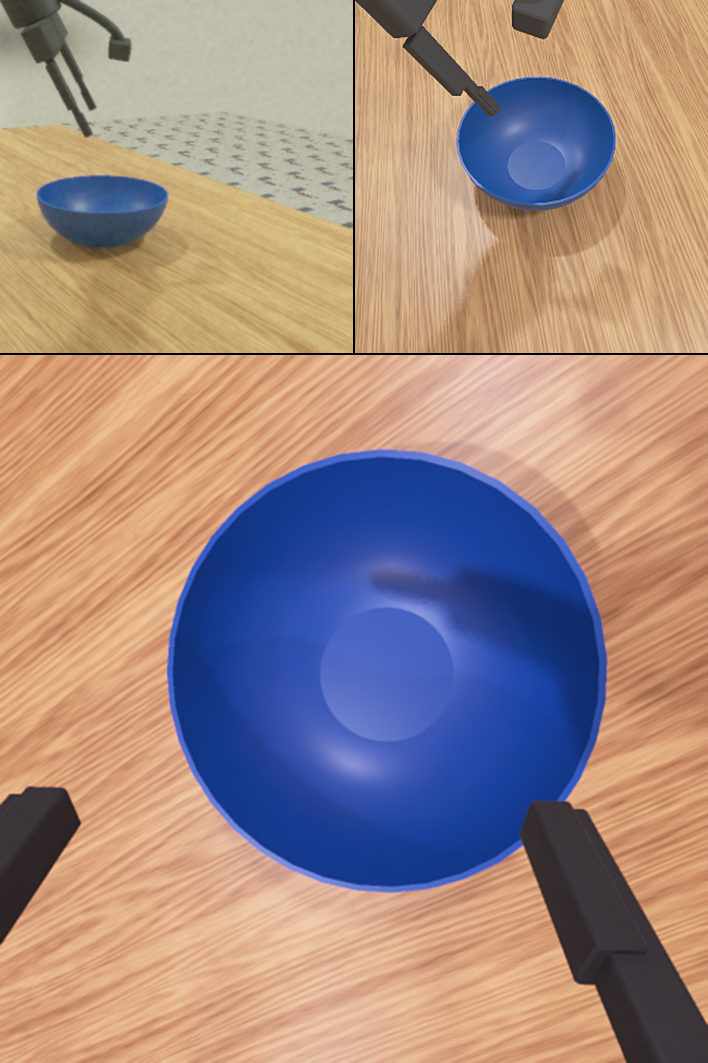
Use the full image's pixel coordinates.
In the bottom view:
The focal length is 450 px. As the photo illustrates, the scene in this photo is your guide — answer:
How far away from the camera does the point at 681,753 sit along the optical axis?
25.2 centimetres

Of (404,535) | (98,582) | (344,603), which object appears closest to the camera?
(404,535)

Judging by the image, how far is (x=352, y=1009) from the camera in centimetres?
31.0

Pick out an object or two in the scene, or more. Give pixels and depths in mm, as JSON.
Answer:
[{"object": "bowl", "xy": [386, 670], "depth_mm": 271}]

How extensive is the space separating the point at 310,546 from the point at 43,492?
19.8 centimetres

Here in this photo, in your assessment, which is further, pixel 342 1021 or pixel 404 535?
pixel 342 1021

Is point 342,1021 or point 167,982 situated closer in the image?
point 342,1021

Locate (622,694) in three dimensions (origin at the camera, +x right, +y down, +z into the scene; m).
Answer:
(0.150, -0.008, 0.253)

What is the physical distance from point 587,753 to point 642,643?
0.099 meters

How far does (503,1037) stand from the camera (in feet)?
0.961

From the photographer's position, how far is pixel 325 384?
0.259m

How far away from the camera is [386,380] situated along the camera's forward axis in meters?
0.253

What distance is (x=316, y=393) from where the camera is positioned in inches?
10.26

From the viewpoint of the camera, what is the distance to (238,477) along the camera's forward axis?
27.5cm

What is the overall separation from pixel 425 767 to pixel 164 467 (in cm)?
24.6

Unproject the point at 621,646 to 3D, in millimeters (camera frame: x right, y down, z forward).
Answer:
(147, -34, 250)

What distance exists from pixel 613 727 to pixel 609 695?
18 mm

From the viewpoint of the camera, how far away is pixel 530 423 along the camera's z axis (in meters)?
0.243
